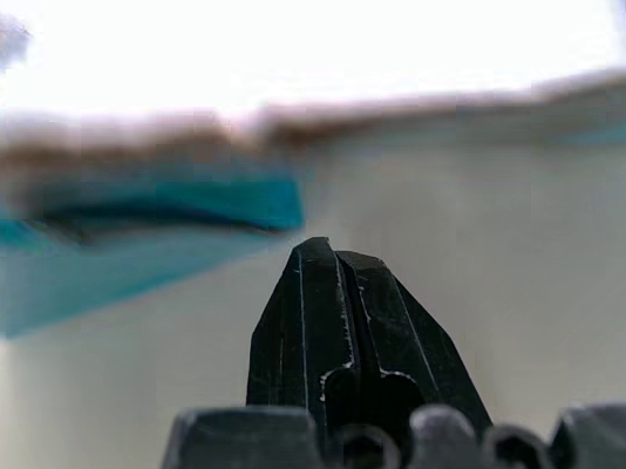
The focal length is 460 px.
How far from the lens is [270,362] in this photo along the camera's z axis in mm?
63

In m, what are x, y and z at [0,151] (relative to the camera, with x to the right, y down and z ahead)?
(-0.074, -0.020, 0.108)

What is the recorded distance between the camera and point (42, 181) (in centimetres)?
7.9

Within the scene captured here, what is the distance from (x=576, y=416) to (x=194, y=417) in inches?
1.59

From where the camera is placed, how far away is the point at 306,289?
0.072 meters

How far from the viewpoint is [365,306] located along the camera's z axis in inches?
2.79

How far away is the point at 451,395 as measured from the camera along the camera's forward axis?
0.060 metres

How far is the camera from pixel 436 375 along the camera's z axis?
62mm

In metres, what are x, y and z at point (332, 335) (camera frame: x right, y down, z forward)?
(0.003, 0.014, 0.065)

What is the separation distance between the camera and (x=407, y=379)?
61 millimetres

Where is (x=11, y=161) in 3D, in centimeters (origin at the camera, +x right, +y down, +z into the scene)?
(-6.6, -1.6, 10.0)

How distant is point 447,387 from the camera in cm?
6.1

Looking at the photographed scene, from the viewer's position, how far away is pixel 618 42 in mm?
112

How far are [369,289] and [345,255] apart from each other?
0.036 feet
